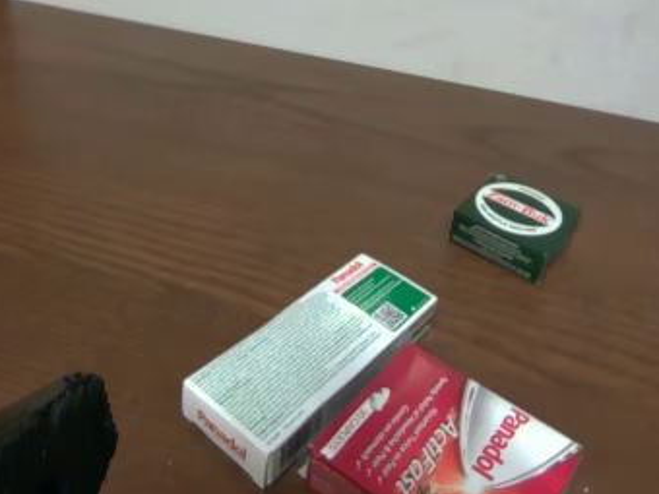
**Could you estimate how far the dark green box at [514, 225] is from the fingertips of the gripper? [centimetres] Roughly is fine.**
30 centimeters.

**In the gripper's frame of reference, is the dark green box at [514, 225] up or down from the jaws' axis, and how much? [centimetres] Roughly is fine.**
Down: 12 centimeters.

